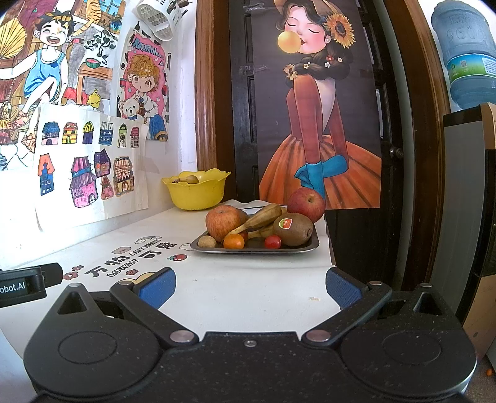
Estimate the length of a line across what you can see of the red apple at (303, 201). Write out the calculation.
Physical span ≈ 6.8 cm
Edges: (289, 196), (324, 210)
Span in pixels = √((324 − 289)² + (210 − 196)²) = 38 px
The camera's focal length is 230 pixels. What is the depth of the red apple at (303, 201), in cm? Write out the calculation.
Depth = focal length × physical span ÷ span in pixels = 230 × 6.8 ÷ 38 = 41.2 cm
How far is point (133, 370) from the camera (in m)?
0.039
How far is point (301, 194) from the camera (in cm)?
41.8
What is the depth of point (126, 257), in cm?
35.2
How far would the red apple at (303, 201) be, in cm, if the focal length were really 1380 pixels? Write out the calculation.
Depth = focal length × physical span ÷ span in pixels = 1380 × 6.8 ÷ 38 = 246.9 cm
